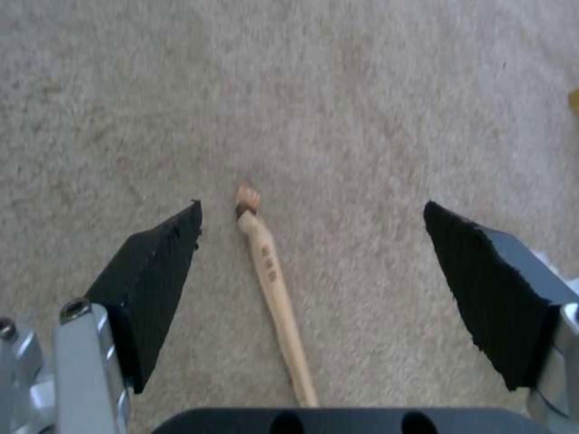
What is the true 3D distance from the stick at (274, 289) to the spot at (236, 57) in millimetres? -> 154 millimeters.
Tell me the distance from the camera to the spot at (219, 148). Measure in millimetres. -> 231 millimeters.
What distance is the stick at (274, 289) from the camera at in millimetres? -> 217 millimeters.
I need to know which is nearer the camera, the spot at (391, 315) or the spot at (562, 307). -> The spot at (562, 307).
